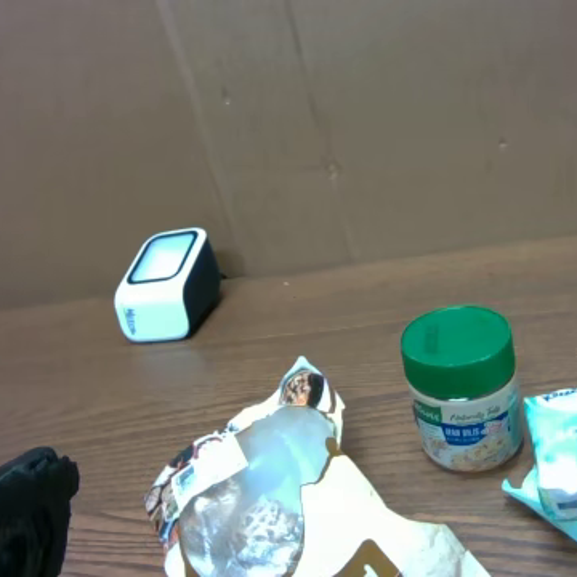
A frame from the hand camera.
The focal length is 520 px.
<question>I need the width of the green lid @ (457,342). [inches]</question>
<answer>2.4 inches.</answer>
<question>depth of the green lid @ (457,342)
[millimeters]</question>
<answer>300 millimeters.</answer>
